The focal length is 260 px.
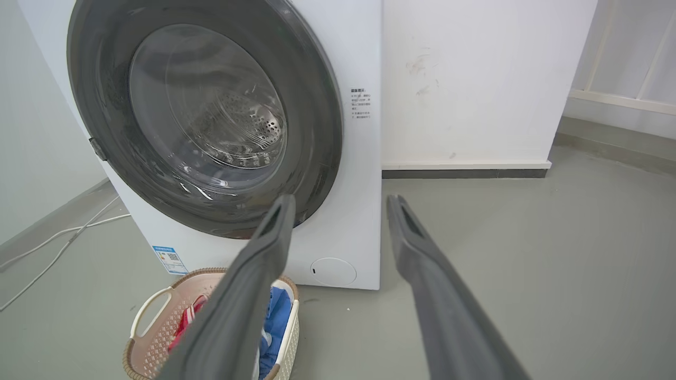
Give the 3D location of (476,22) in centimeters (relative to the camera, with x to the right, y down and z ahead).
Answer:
(44.4, -52.1, 81.0)

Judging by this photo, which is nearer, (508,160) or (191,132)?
(191,132)

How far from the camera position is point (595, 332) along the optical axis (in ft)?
1.78

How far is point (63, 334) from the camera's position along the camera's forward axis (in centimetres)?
64.9

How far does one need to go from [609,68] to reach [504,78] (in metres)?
0.81

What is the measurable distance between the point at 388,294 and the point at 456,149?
655 mm

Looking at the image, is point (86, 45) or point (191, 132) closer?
point (86, 45)

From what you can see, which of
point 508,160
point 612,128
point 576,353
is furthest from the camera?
point 612,128

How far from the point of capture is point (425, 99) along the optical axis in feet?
3.12

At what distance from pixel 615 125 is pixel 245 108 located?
1.77m

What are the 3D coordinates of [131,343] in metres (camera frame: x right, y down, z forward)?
(-0.371, 0.285, 0.459)

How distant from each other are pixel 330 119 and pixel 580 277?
2.583 feet

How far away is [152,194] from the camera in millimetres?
538

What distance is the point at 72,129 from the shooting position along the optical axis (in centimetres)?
107.0

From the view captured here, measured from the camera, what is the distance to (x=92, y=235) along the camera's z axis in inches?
39.54

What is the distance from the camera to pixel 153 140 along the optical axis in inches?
20.44

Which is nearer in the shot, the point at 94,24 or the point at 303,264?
the point at 94,24

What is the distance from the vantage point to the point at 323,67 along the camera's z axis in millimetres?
344

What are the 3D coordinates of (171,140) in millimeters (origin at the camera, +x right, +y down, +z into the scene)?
(-339, -96, 535)

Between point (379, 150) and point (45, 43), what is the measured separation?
1.997 feet

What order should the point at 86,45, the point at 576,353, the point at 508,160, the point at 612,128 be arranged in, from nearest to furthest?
the point at 86,45, the point at 576,353, the point at 508,160, the point at 612,128

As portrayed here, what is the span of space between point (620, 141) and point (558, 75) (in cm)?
65.7

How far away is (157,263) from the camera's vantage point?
0.84 m
